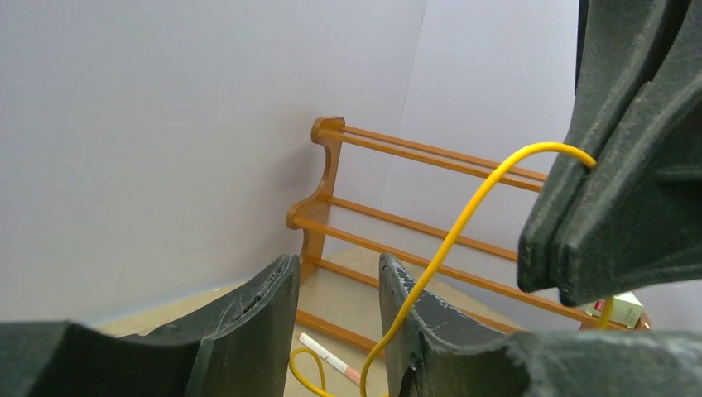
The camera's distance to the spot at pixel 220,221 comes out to 57.4 cm.
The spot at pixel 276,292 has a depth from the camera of 10.0 cm.
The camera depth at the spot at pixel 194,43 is 44.7 cm.
